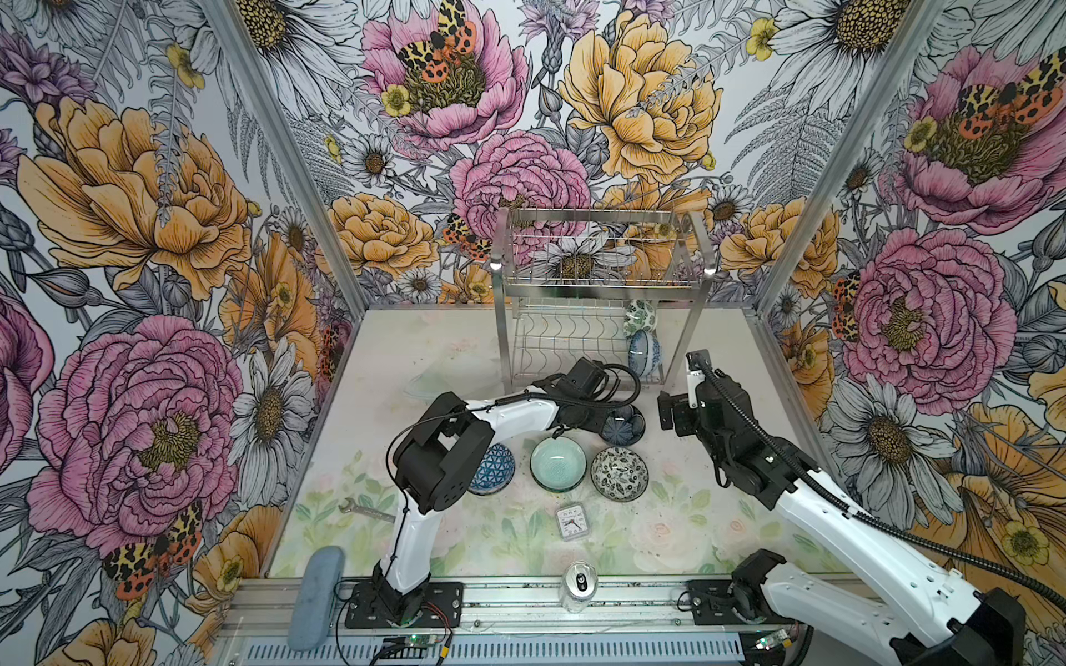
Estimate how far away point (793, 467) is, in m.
0.531
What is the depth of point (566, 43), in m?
0.777
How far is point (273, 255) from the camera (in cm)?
86.7
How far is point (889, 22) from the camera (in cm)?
75.7
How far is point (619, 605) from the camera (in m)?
0.771
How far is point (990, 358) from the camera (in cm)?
64.7
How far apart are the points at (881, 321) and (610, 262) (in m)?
0.607
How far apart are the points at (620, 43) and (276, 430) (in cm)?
101.9
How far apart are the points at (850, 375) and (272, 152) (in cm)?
132.0
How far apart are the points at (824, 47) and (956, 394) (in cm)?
66.3
